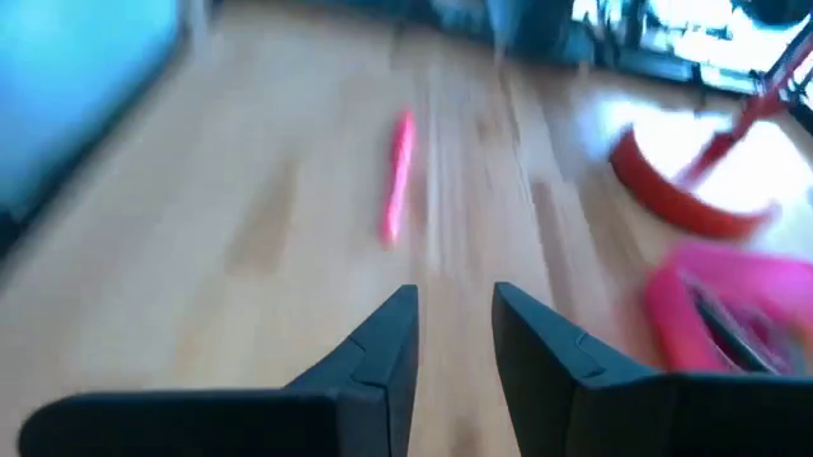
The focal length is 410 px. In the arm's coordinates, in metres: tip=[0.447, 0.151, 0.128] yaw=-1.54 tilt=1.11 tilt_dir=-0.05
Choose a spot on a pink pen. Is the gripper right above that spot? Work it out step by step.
Pink pen: pixel (404, 128)
Spot straight below the gripper: (398, 438)
Offset right in the image ~ -0.004 m
Offset up in the image ~ 0.236 m
Image right, in the arm's axes = (cos(yaw), sin(yaw)) = (cos(-1.54), sin(-1.54)) = (0.031, -1.000)
Image up, in the arm's axes = (-sin(yaw), cos(yaw)) = (1.000, 0.031)
Move = offset right * image right + offset up * image up = -0.004 * (0.031, -1.000) + 0.236 * (1.000, 0.031) = (0.236, 0.011) m
New position = tip + move = (0.447, 0.151) + (0.236, 0.011) = (0.683, 0.162) m
Length of the move = sqrt(0.236**2 + 0.011**2) = 0.236 m
Lined up (within 0.02 m)? 0.236 >= 0.02, so no
